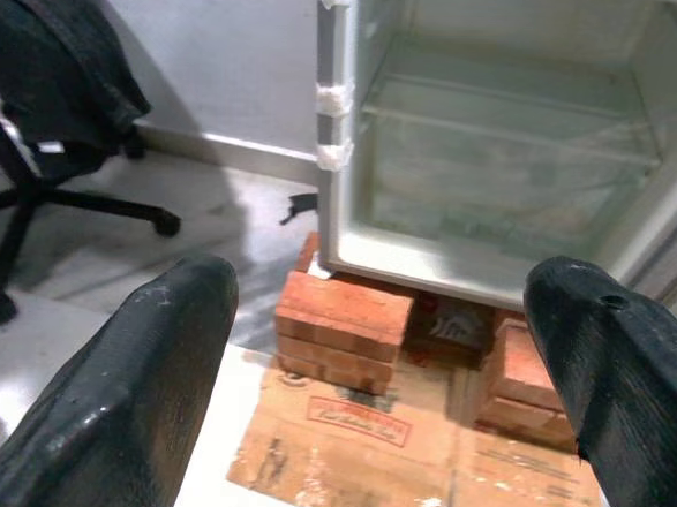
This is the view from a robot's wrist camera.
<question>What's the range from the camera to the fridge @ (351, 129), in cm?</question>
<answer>Around 56.7 centimeters.</answer>
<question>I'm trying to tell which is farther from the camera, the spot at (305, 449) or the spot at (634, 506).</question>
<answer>The spot at (305, 449).</answer>
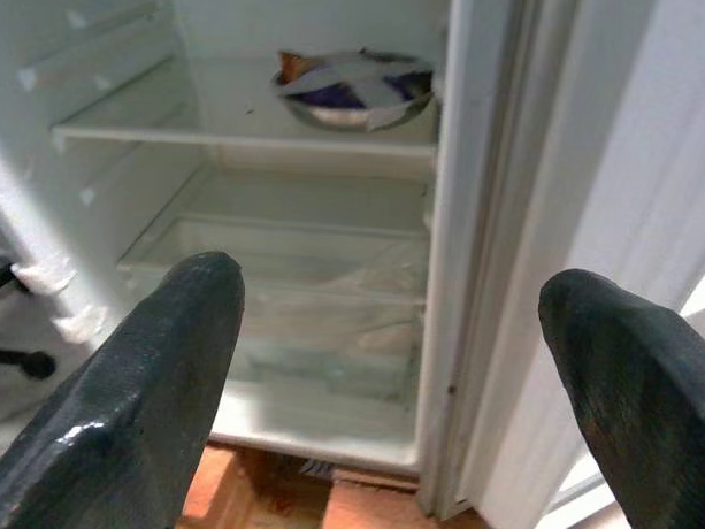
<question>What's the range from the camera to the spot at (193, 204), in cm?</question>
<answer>Around 68.7 centimeters.</answer>
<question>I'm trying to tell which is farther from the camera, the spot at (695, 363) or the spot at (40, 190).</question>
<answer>The spot at (40, 190).</answer>
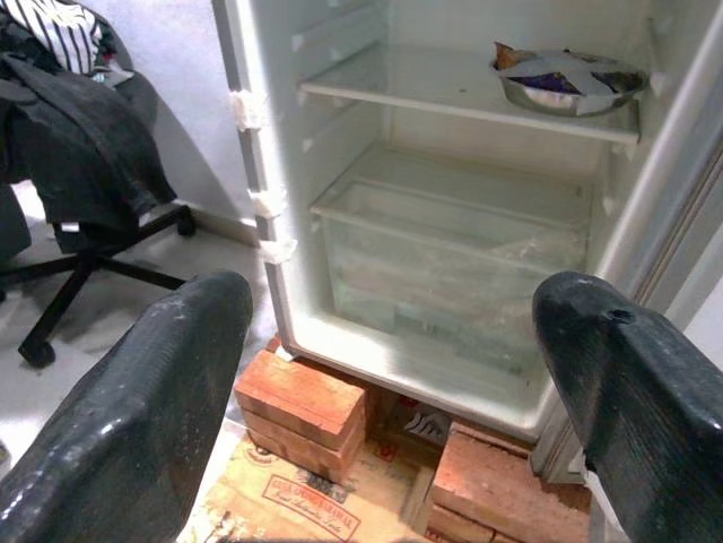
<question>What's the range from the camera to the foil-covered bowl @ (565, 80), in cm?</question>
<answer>Around 46.2 centimeters.</answer>
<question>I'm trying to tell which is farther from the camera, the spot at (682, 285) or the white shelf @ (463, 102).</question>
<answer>The white shelf @ (463, 102).</answer>
